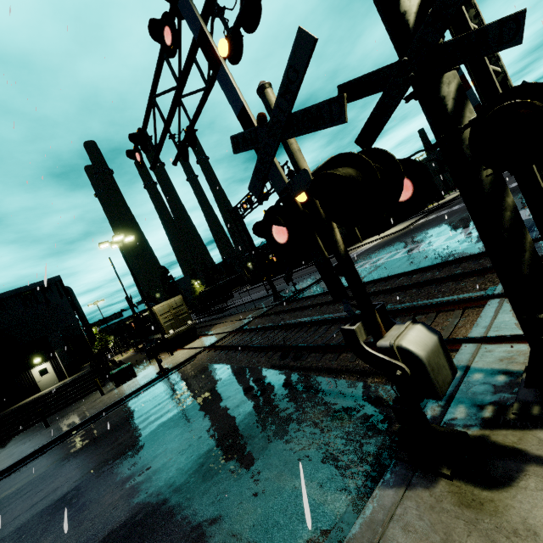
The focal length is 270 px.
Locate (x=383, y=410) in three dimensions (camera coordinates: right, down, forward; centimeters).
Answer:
(209, 260, 509)

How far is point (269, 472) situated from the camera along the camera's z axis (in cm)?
489

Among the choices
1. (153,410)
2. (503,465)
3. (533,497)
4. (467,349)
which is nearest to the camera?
(533,497)

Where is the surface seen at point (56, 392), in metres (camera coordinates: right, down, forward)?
(-17.43, 9.80, 22.00)

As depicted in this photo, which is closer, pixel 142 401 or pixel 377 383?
pixel 377 383

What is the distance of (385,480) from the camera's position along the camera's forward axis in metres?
3.42

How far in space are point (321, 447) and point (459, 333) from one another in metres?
4.05

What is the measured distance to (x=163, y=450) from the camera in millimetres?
7531

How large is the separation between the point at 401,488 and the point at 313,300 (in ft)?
46.8

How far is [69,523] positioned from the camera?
6.19m

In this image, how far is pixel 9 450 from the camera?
14953 millimetres

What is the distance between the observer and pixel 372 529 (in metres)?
2.96

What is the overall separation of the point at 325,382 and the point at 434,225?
25.1 meters

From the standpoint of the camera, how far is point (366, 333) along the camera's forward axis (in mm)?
3398

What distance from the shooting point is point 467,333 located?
606 cm

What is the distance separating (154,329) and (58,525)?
822 inches

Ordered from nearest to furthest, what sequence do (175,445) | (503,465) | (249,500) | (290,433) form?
(503,465) → (249,500) → (290,433) → (175,445)

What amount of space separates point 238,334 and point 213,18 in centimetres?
1532

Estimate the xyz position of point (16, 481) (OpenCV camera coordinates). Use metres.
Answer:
(-9.89, 8.15, 10.53)

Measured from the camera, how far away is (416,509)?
2.97m

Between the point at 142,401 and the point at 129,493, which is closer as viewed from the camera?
the point at 129,493

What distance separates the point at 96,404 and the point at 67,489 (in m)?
9.89

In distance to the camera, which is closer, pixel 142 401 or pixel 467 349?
pixel 467 349
